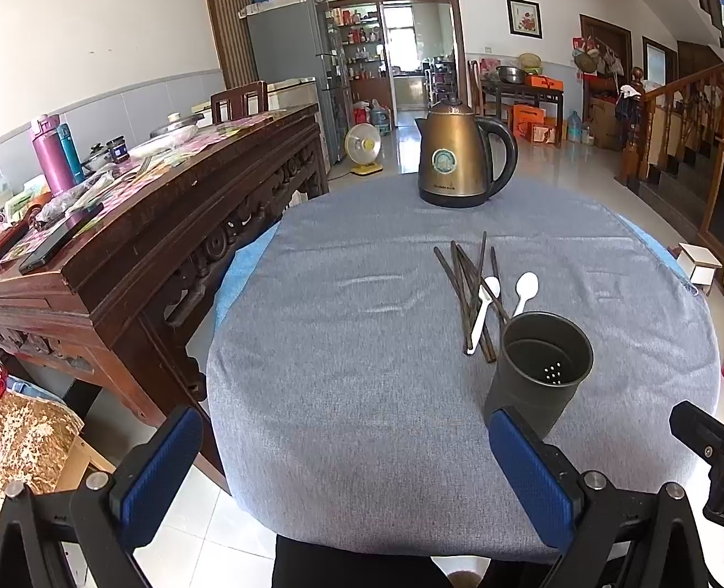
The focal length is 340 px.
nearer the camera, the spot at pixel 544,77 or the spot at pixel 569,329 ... The spot at pixel 569,329
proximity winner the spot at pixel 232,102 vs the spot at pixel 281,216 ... The spot at pixel 281,216
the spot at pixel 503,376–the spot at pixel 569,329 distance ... 7.5 cm
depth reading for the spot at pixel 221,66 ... 202.0 cm
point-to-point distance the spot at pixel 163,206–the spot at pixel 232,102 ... 131.6 cm
